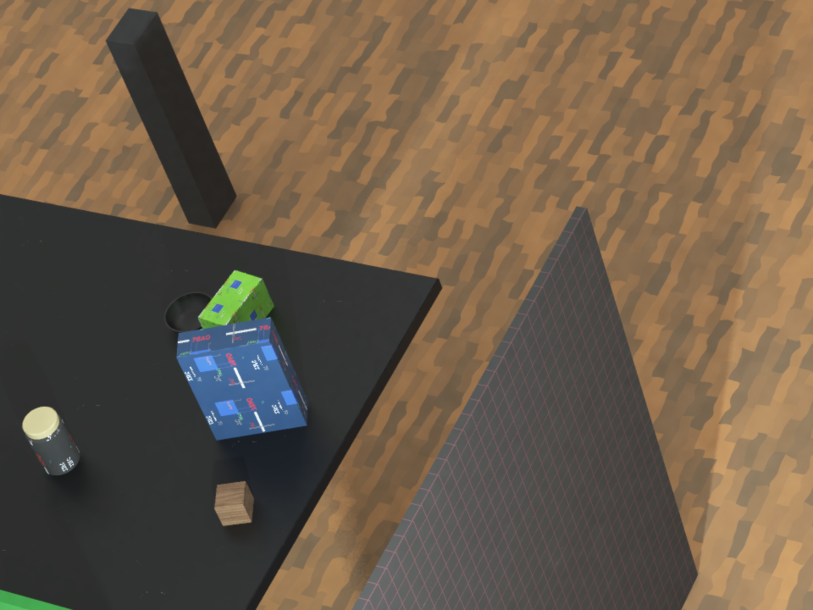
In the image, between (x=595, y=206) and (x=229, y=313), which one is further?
(x=595, y=206)

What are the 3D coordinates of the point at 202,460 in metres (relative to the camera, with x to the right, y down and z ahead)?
(-0.356, 0.272, 4.834)

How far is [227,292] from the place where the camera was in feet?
16.358

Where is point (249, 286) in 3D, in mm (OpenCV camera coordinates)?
(-283, -33, 4982)

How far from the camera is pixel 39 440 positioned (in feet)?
15.832

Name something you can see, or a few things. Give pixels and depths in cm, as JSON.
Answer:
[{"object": "bowl", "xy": [186, 312], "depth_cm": 508.4}, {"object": "jar", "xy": [51, 440], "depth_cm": 482.8}]

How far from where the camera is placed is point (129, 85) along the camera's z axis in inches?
240.19

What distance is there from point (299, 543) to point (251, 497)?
981 millimetres

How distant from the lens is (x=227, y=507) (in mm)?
4682

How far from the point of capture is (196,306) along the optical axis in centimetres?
508.4

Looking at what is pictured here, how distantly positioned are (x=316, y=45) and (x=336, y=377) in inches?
79.02

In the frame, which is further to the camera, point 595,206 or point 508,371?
point 595,206

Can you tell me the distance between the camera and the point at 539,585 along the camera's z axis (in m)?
4.742

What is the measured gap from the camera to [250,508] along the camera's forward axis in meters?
4.712

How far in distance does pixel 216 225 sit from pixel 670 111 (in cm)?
107.5

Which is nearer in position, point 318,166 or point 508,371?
point 508,371

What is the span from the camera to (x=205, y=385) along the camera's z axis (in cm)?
474.8

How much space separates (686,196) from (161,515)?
1.770 m
